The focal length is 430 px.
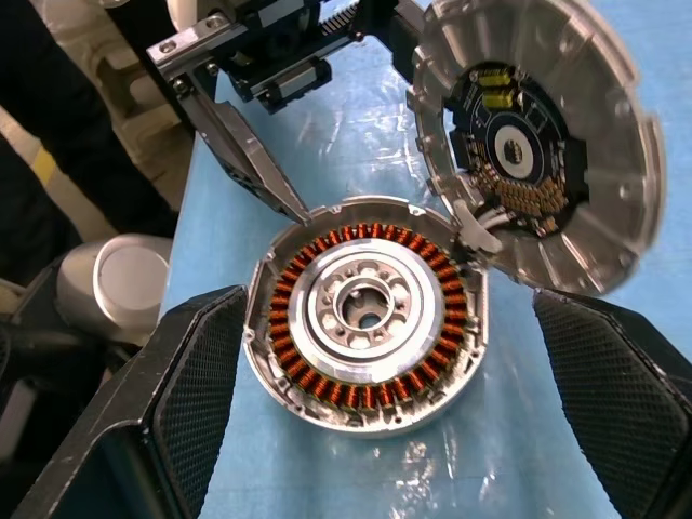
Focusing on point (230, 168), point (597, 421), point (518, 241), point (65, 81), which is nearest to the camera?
point (597, 421)

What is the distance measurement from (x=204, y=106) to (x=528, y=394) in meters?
0.168

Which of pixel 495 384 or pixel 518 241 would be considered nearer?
pixel 518 241

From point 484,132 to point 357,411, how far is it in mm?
101

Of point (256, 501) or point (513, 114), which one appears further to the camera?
point (256, 501)

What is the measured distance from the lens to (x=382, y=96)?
259 mm

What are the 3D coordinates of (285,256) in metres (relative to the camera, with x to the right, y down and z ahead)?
(-0.024, -0.003, 0.185)

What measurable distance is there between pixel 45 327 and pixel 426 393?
32.1cm

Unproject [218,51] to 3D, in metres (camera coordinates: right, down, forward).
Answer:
(-0.047, -0.082, 0.164)

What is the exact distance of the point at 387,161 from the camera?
0.235 metres

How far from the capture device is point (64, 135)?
84.3 centimetres

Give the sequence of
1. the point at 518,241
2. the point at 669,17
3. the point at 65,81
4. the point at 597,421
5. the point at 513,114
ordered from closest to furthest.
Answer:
the point at 597,421, the point at 513,114, the point at 518,241, the point at 669,17, the point at 65,81

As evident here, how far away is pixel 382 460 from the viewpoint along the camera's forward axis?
167 mm

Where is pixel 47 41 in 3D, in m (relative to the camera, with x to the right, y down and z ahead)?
(-0.530, -0.402, 0.765)

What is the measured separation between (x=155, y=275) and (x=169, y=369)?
0.333 metres

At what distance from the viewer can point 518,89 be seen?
108 millimetres

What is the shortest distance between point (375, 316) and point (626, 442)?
0.105 meters

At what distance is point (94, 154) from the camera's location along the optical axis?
2.895 ft

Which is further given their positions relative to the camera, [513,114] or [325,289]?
[325,289]

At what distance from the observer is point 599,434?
77 mm

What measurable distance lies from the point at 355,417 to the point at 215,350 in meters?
0.085

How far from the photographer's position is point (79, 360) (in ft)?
1.059

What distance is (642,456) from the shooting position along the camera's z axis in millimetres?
65
